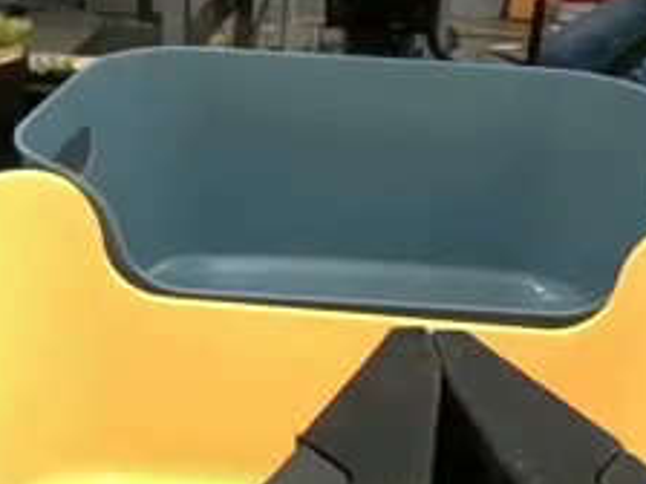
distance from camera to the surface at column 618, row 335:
32.8 centimeters.
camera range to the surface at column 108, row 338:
35.7 centimeters.
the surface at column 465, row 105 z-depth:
54.0 centimeters.
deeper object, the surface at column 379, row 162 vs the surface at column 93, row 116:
The surface at column 379, row 162.
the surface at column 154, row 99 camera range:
54.0 centimeters.
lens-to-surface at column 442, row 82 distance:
53.6 centimeters.
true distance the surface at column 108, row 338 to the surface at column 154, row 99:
21.9 centimeters.
